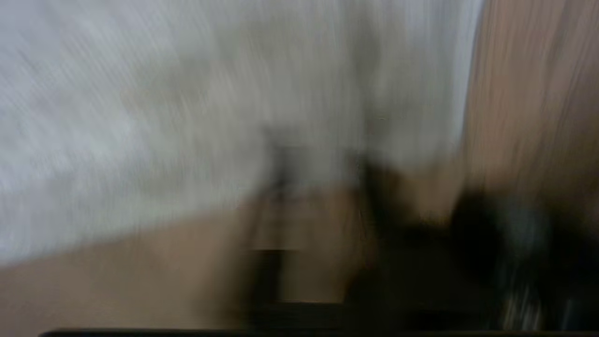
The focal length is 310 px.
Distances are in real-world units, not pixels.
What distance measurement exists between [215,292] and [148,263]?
144 mm

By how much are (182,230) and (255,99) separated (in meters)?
0.250

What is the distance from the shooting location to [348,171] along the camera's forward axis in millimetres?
437

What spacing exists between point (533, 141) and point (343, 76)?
34.1cm

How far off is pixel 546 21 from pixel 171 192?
504 millimetres

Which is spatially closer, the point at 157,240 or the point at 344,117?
the point at 344,117

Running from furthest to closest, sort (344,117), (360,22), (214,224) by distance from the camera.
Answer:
(214,224), (344,117), (360,22)

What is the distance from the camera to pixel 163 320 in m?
0.626

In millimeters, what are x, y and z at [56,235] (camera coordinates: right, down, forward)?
(-354, 94, 438)

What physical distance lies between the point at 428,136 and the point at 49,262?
60.7 centimetres

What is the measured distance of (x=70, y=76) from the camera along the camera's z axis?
11.81 inches

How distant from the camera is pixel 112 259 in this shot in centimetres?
49.2

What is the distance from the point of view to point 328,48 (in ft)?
1.040

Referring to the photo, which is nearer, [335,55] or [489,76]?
[335,55]

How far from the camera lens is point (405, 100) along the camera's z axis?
0.371m

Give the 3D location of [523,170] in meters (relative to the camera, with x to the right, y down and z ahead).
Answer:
(0.372, -0.002, 0.501)

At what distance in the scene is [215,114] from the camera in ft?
1.138

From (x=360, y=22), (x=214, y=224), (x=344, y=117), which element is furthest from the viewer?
(x=214, y=224)

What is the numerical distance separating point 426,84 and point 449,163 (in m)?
0.160

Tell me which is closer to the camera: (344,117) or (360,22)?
(360,22)

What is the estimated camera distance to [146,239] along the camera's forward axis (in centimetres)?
47.1

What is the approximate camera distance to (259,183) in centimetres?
42.3

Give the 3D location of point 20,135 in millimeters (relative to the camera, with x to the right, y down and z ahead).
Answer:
(-307, -40, 332)
